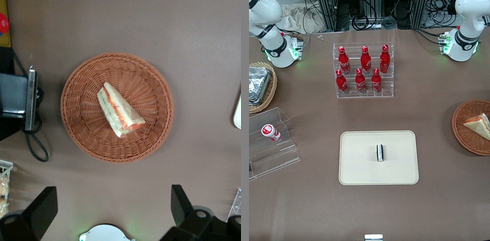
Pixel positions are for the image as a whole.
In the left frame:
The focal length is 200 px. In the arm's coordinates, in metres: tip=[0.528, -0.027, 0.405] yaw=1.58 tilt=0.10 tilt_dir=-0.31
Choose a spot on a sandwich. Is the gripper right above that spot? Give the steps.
Sandwich: pixel (120, 111)
Spot straight below the gripper: (140, 105)
Gap right in the image ≈ -0.044 m
Gap up in the image ≈ 0.001 m
Image right, in the arm's axes = (cos(yaw), sin(yaw)) = (cos(1.58), sin(1.58)) = (-0.009, 1.000)
Image up, in the arm's axes = (-sin(yaw), cos(yaw)) = (-1.000, -0.009)
Move = gap right * image right + gap up * image up = -0.044 * (-0.009, 1.000) + 0.001 * (-1.000, -0.009) = (-0.001, -0.044) m
Target = tip + move = (0.528, -0.027) + (-0.001, -0.044) = (0.527, -0.071) m
Length of the move = sqrt((-0.001)^2 + (-0.044)^2) = 0.044 m
Lined up (within 0.02 m)? 0.044 >= 0.02, so no
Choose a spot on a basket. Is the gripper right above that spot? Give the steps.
Basket: pixel (152, 75)
Spot straight below the gripper: (140, 105)
Gap right in the image ≈ 0.032 m
Gap up in the image ≈ 0.081 m
Image right, in the arm's axes = (cos(yaw), sin(yaw)) = (cos(1.58), sin(1.58)) = (-0.009, 1.000)
Image up, in the arm's axes = (-sin(yaw), cos(yaw)) = (-1.000, -0.009)
Move = gap right * image right + gap up * image up = 0.032 * (-0.009, 1.000) + 0.081 * (-1.000, -0.009) = (-0.081, 0.031) m
Target = tip + move = (0.528, -0.027) + (-0.081, 0.031) = (0.447, 0.004) m
Length of the move = sqrt((-0.081)^2 + 0.031^2) = 0.087 m
Lined up (within 0.02 m)? 0.087 >= 0.02, so no
